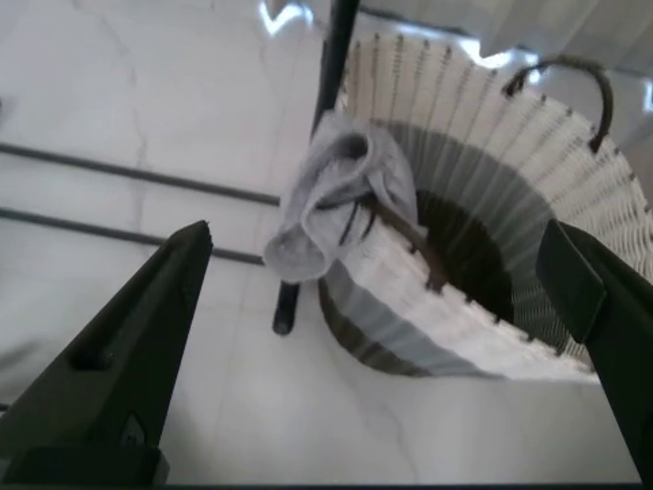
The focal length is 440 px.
Input: From the viewpoint of this shot, is pixel [499, 181] under 30 centimetres away?
Output: No.
Input: So how far away from us is pixel [425, 331] in this picture in centimetres?
Output: ~56.4 centimetres.
Input: am i right that pixel [19, 342] is further from camera than pixel [631, 26]
Output: No.
Input: What's the camera-distance offset of pixel [603, 63] beyond pixel [4, 293] in centimetres?
Output: ~45.5 centimetres.
Input: how far between pixel [603, 63] and pixel [631, 26]
Give it in centimetres.
Output: ~12.9 centimetres.
Input: depth from camera for pixel [578, 161]
Give it in centimetres.
Output: ~58.7 centimetres.
